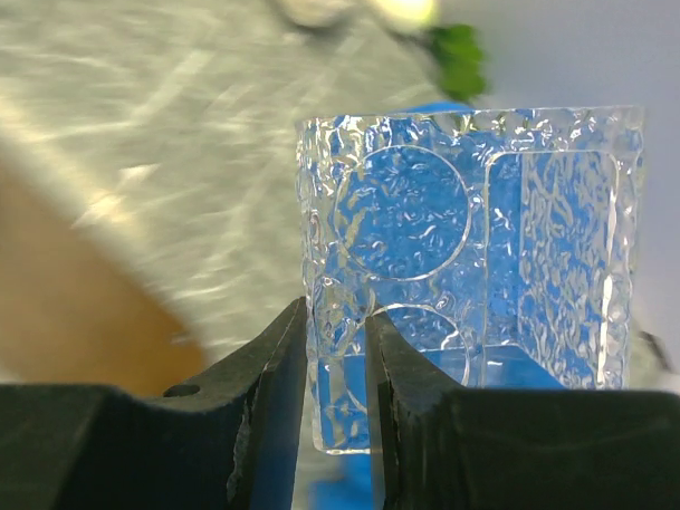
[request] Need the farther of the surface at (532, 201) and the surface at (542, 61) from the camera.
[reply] the surface at (542, 61)
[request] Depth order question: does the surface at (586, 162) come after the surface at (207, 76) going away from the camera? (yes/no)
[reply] no
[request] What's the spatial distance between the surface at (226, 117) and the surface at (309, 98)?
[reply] 8.3 centimetres
